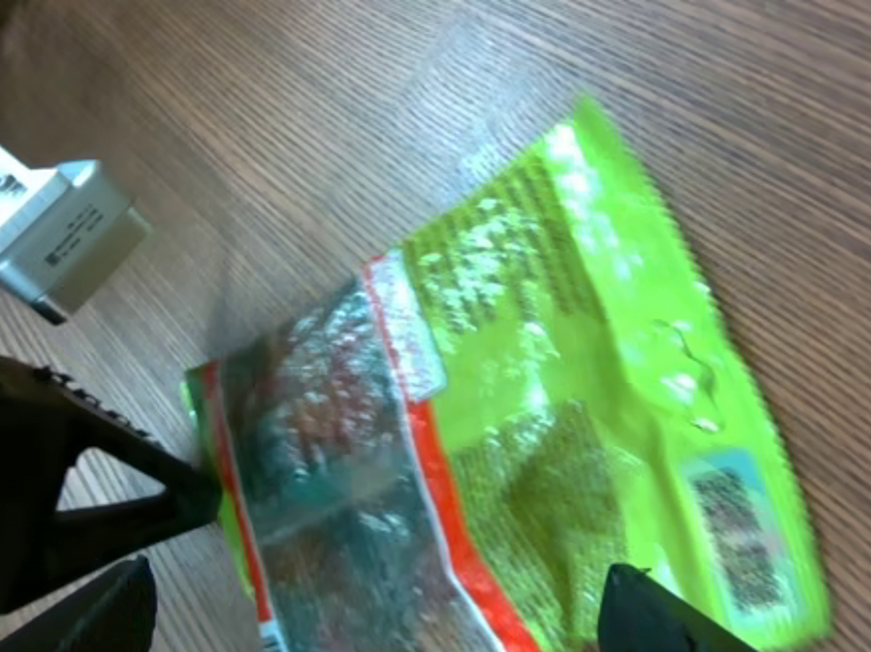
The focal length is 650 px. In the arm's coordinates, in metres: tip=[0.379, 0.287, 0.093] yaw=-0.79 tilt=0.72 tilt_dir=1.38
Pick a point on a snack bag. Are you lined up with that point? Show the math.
Snack bag: at (491, 431)
Going straight down, the gripper lands at: (527, 532)
Offset right in the image ≈ -0.009 m
Offset up in the image ≈ 0.028 m
Image right, in the arm's axes = (cos(yaw), sin(yaw)) = (cos(-0.79), sin(-0.79)) = (0.704, -0.710)
Image up, in the arm's axes = (-sin(yaw), cos(yaw)) = (0.710, 0.704)
Move = offset right * image right + offset up * image up = -0.009 * (0.704, -0.710) + 0.028 * (0.710, 0.704) = (0.014, 0.026) m
Target = tip + move = (0.379, 0.287) + (0.014, 0.026) = (0.393, 0.313) m
Distance to move = sqrt(0.014^2 + 0.026^2) = 0.030 m
Lined up (within 0.02 m)? 0.030 >= 0.02, so no
